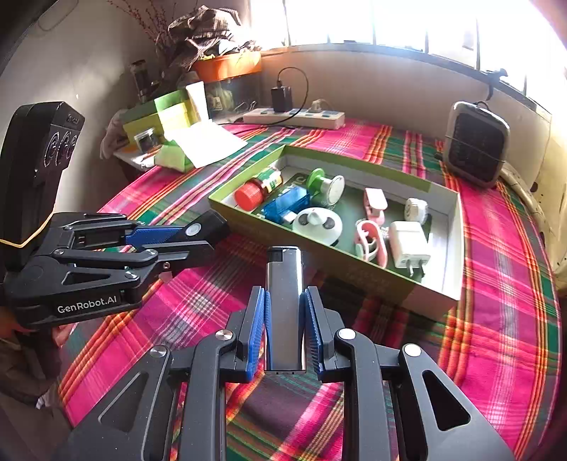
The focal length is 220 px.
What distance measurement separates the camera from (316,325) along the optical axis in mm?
86

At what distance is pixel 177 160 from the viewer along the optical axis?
332mm

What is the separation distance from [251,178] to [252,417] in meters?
0.225

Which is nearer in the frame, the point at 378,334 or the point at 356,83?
the point at 378,334

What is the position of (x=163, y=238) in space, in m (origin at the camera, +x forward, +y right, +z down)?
(0.153, -0.093, 0.001)

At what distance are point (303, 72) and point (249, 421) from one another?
29.82 inches

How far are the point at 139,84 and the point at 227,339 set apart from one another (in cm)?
122.1

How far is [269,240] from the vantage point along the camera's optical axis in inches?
7.67

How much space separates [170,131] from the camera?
0.519m

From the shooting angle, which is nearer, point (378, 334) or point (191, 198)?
point (378, 334)

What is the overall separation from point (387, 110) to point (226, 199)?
19.61 inches

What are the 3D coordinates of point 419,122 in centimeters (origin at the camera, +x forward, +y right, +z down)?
(41.6, 34.8, -29.2)

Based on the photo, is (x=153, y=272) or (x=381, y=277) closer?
(x=153, y=272)

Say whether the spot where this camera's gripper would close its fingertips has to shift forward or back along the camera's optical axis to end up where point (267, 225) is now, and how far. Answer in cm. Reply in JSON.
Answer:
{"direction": "forward", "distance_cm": 5.2}

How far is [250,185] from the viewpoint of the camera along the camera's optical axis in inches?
9.05

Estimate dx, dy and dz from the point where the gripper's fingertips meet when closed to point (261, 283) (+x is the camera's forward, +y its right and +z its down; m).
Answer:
(0.051, -0.018, 0.002)

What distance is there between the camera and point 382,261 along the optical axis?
166mm

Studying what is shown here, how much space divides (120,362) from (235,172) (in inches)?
11.45

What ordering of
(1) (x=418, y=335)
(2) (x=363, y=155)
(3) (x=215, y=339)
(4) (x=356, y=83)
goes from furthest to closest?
1. (4) (x=356, y=83)
2. (2) (x=363, y=155)
3. (1) (x=418, y=335)
4. (3) (x=215, y=339)

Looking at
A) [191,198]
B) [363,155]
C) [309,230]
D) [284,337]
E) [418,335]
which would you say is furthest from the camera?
[363,155]

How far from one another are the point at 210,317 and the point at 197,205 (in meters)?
0.163

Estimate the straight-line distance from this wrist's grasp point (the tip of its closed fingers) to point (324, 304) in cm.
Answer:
4.8

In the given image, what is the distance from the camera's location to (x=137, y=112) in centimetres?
50.2

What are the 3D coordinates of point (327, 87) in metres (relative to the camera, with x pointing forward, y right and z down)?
(0.515, 0.133, -0.439)

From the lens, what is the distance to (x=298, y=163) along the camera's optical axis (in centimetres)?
29.8

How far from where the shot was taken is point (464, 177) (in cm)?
26.9

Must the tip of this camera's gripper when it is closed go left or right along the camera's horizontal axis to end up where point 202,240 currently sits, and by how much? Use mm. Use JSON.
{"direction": "left", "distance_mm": 58}
